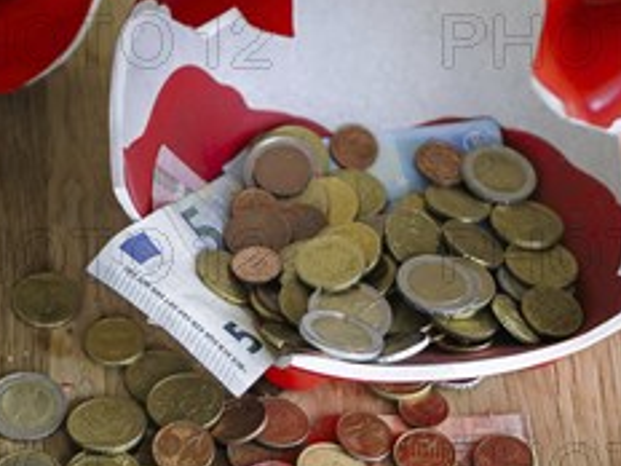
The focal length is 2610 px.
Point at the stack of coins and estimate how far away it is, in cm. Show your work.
Pixel: (392, 250)
Edges: (226, 231), (576, 271)
Span in pixels = √((576 - 226)² + (271 - 231)²) = 352 px
Physical span ≈ 10.3 cm
Depth = focal length × physical span / span in pixels = 2610 × 10.3 / 352 = 76.4 cm
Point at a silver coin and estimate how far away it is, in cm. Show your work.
Pixel: (445, 285)
Edges: (397, 279), (496, 290)
Span in pixels = √((496 - 397)² + (290 - 279)²) = 100 px
Physical span ≈ 2.9 cm
Depth = focal length × physical span / span in pixels = 2610 × 2.9 / 100 = 75.7 cm
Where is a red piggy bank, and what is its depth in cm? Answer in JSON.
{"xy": [429, 44], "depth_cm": 79.2}
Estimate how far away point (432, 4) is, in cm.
78.3
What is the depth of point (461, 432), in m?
0.763
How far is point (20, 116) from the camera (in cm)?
83.7
